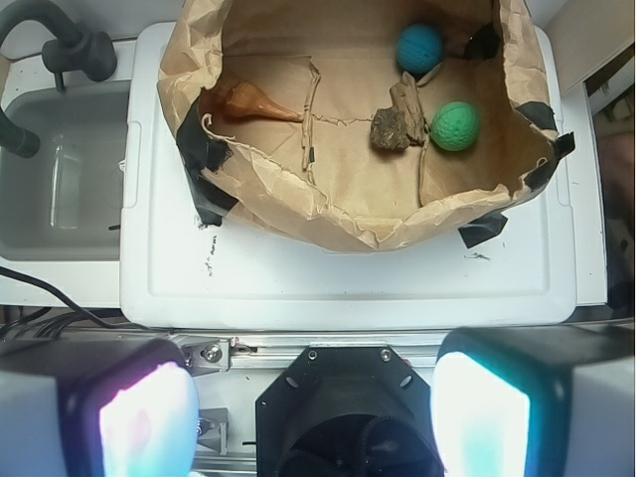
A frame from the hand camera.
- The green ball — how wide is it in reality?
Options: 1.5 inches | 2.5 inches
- 1.5 inches
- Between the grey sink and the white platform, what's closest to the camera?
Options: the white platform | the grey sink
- the white platform
